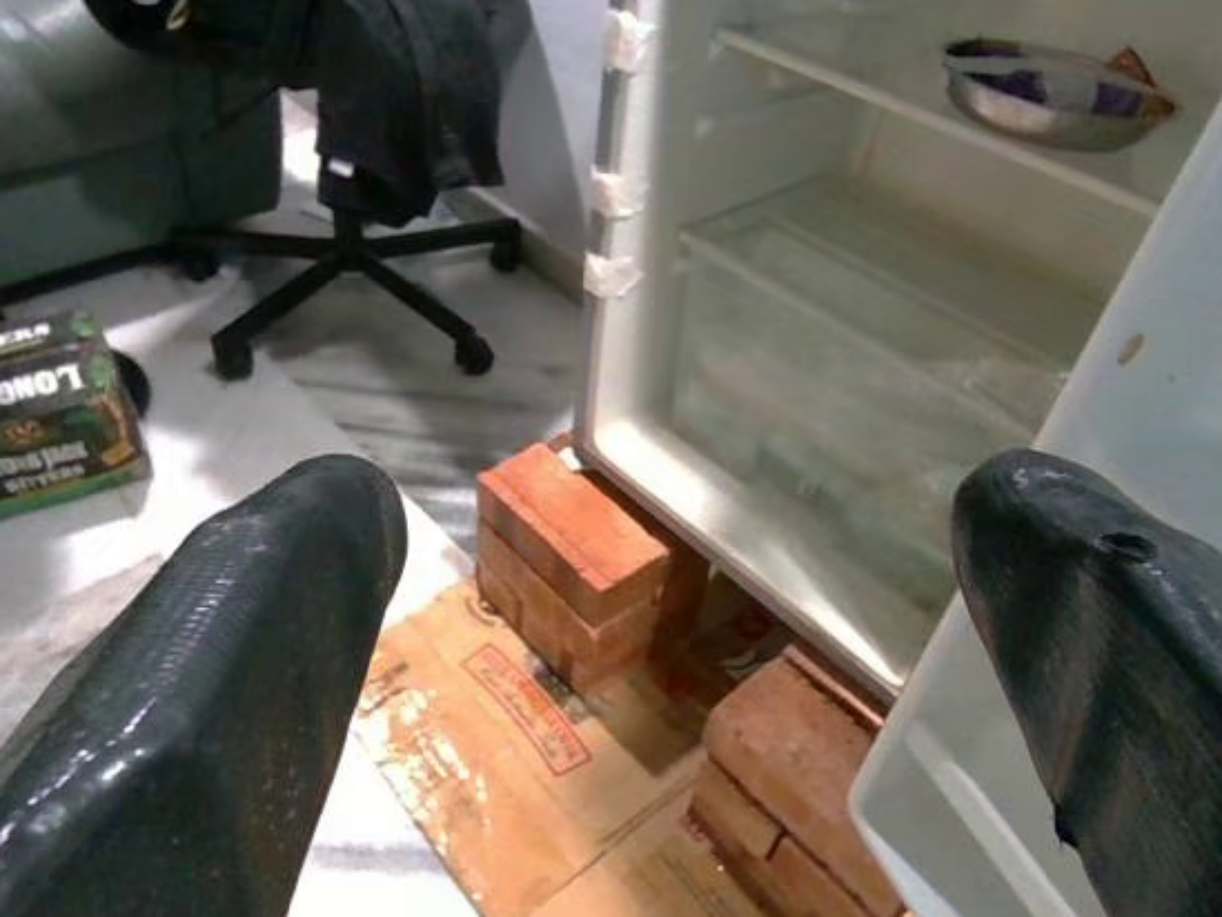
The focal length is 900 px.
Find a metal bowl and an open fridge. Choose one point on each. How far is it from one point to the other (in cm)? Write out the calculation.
Metal bowl: pixel (1047, 92), depth ≈ 58.6 cm
Open fridge: pixel (864, 346), depth ≈ 72.9 cm
Difference across the image ≈ 17.1 cm
Depth difference = 72.9 - 58.6 = 14.3 cm
Total distance = sqrt(difference across the image^2 + depth difference^2) = sqrt(17.1^2 + 14.3^2) = 22.3 cm
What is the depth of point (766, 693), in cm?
78.3
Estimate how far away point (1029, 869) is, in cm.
48.4
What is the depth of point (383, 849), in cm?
84.1
